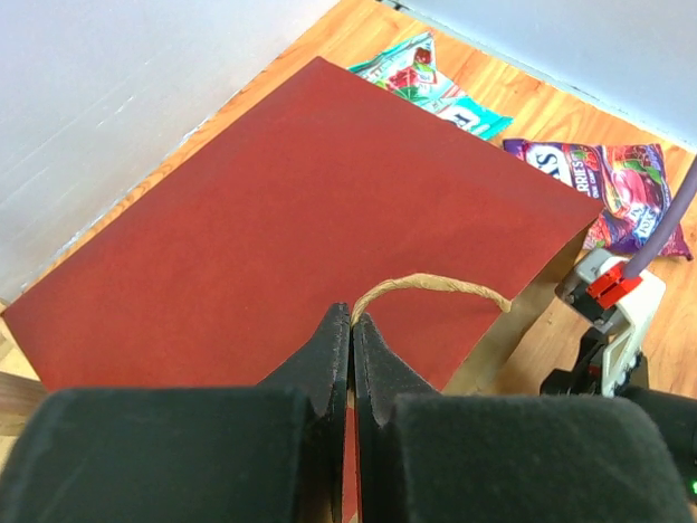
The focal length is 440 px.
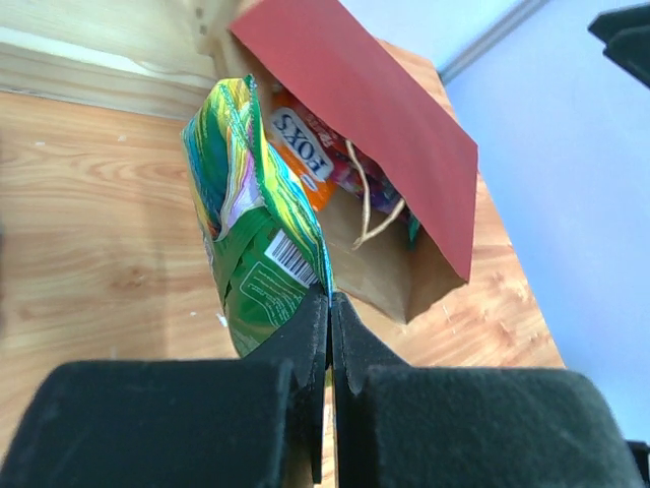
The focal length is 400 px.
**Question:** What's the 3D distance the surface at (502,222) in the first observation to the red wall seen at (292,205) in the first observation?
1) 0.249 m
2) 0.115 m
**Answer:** 2

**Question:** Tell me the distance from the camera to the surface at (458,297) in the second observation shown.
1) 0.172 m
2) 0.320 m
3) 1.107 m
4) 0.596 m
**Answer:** 4

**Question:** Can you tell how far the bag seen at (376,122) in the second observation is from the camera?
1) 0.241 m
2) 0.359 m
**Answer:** 2

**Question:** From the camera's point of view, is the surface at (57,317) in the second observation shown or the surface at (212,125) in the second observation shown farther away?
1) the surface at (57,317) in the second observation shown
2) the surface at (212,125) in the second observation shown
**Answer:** 1

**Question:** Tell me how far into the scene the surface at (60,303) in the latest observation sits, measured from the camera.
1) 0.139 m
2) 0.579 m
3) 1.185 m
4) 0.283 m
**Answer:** 4

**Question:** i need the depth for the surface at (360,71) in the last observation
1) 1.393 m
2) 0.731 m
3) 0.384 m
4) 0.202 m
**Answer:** 3

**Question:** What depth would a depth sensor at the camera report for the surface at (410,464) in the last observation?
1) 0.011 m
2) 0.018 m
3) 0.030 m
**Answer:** 3

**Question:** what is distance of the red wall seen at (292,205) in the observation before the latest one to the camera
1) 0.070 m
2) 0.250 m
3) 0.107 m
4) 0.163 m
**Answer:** 2

